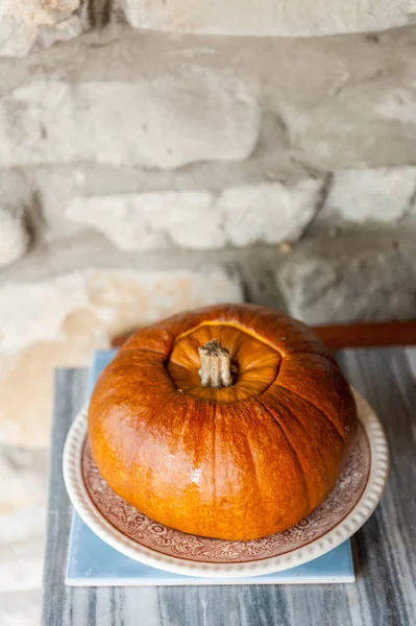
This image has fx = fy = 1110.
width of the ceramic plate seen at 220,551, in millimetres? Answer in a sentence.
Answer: The true width of the ceramic plate seen at 220,551 is 245 mm.
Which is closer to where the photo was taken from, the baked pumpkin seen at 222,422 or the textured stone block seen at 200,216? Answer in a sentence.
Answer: The nearer to the camera, of the baked pumpkin seen at 222,422 and the textured stone block seen at 200,216, is the baked pumpkin.
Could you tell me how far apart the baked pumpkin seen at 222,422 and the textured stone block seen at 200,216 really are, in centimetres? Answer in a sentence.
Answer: Between the baked pumpkin seen at 222,422 and the textured stone block seen at 200,216, the distance is 32.2 cm.
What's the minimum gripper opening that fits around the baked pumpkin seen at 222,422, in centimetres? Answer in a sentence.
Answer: The physical width of the baked pumpkin seen at 222,422 comes out to 22.0 cm.
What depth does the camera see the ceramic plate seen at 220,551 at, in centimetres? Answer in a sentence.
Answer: The estimated depth of the ceramic plate seen at 220,551 from the camera is 91.7 cm.
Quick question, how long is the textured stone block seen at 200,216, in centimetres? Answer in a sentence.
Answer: Based on the photo, the length of the textured stone block seen at 200,216 is estimated at 25.6 cm.
